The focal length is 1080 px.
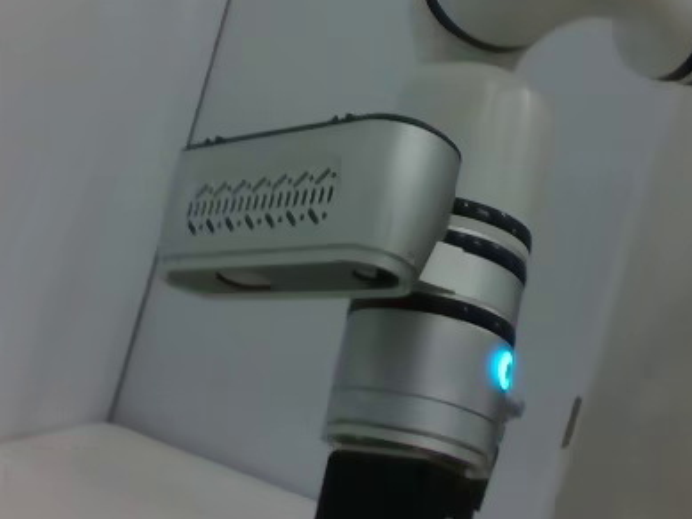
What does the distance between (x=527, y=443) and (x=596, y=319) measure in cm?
11.6

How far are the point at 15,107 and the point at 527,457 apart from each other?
48.4 centimetres

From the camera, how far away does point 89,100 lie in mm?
810

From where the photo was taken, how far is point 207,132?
969 millimetres

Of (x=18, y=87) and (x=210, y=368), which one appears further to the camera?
(x=210, y=368)

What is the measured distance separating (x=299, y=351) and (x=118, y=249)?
0.179 metres

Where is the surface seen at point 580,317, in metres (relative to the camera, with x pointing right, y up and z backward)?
(0.188, -0.046, -0.877)

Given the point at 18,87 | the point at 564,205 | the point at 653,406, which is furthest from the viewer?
the point at 653,406

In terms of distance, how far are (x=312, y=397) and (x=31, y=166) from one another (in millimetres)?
320

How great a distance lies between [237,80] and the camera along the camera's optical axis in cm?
95.8

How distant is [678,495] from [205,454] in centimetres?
105.7

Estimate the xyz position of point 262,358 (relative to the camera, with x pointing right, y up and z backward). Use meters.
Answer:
(-0.074, -0.087, -0.951)

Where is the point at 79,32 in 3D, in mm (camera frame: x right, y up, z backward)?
(-191, 163, -772)

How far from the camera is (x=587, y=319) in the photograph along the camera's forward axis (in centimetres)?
87.7

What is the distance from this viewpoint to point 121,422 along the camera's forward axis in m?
0.987

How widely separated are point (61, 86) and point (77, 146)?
0.056m

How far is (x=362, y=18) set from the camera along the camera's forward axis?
922 mm

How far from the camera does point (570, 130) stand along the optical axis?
873 mm

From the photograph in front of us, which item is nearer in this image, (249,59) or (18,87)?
(18,87)

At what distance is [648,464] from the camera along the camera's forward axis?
175.8 centimetres

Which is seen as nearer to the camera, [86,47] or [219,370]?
[86,47]

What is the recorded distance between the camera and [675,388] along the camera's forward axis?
1731 millimetres

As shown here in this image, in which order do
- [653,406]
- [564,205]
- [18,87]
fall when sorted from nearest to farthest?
[18,87] < [564,205] < [653,406]
